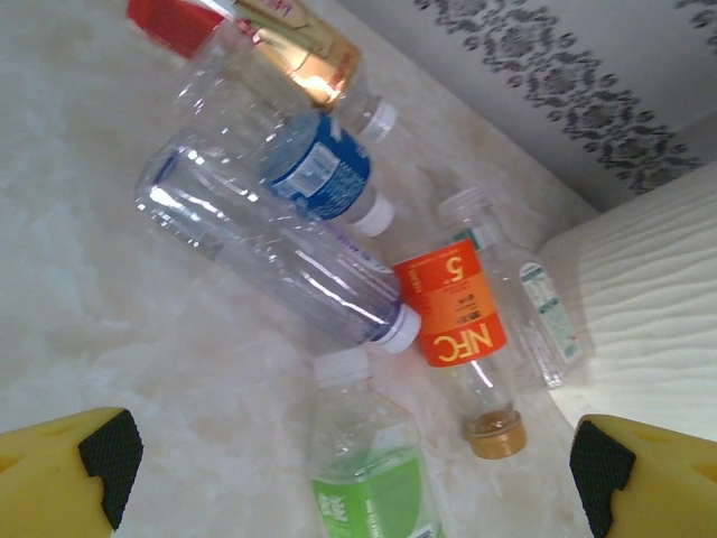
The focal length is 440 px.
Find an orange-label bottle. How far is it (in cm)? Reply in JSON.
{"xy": [444, 283], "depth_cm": 28.6}
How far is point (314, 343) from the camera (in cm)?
28.7
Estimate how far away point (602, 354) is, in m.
0.338
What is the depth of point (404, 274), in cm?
29.8
